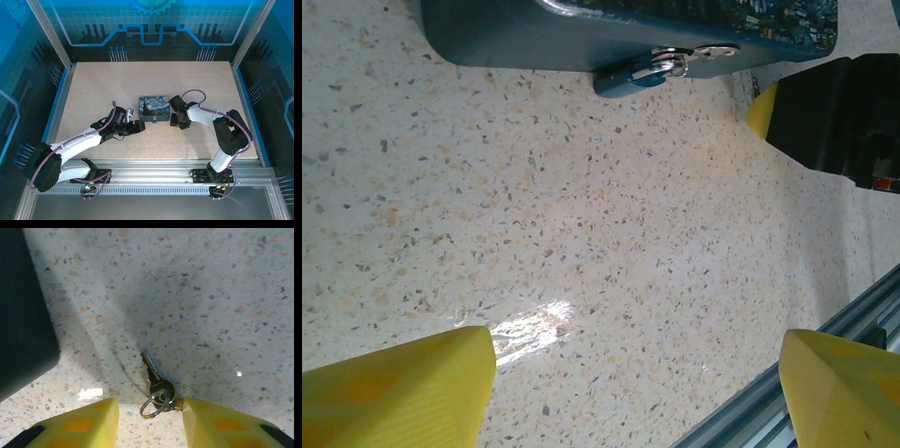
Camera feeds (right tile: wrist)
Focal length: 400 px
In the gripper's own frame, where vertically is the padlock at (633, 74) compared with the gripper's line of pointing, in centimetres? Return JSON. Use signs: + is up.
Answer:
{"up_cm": 4.4}
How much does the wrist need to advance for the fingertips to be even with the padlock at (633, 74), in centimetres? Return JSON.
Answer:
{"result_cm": 11.0}
